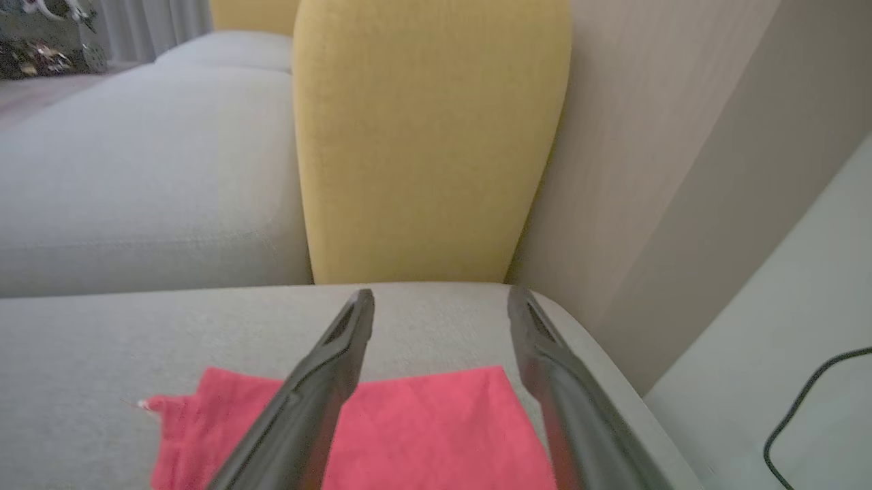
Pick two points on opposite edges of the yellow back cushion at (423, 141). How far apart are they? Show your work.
Physical size ≈ 29.8 cm
Edge pixels: (296, 141), (553, 141)
Apparent size = 553 − 296 = 257 px
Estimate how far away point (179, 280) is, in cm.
41.8
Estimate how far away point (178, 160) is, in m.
0.517
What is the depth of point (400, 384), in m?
0.217
